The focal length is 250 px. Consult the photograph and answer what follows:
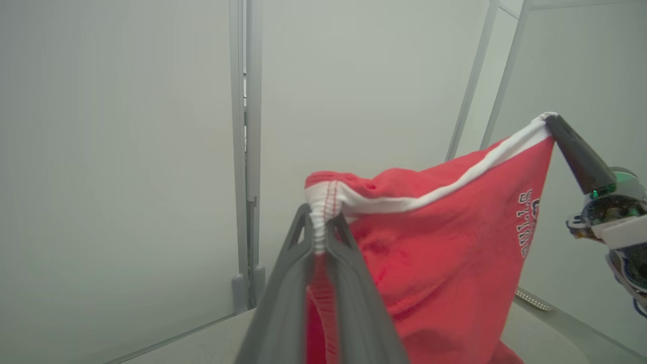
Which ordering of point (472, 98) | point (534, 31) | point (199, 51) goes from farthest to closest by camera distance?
point (472, 98)
point (534, 31)
point (199, 51)

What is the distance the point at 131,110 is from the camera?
19.41 inches

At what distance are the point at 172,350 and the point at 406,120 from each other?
1.04 meters

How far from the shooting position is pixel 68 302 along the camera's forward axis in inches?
20.43

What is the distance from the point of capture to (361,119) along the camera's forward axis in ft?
2.91

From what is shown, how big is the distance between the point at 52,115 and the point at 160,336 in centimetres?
60.5

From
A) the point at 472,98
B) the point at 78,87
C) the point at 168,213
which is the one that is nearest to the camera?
the point at 78,87

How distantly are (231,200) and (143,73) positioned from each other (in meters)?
0.35

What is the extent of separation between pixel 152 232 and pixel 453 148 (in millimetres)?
1275

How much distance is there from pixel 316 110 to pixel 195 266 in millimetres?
574

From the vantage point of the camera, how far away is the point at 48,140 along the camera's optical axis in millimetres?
427

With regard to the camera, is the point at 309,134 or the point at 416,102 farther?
the point at 416,102

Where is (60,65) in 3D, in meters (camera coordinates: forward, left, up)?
(0.407, 0.458, 0.223)

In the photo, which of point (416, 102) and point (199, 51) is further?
point (416, 102)

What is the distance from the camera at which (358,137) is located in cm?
90.5

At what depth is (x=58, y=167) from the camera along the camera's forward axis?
17.59 inches

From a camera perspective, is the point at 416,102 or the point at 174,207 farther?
the point at 416,102

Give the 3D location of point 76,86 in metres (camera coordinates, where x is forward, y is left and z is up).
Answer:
(0.429, 0.447, 0.195)

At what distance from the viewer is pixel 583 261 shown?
80.3 centimetres

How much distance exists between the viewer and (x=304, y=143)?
0.78 m

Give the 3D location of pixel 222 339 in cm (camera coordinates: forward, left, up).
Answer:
(45.4, 18.7, -27.2)

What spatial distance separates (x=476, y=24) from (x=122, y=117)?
117.1 centimetres

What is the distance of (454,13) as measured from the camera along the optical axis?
846mm
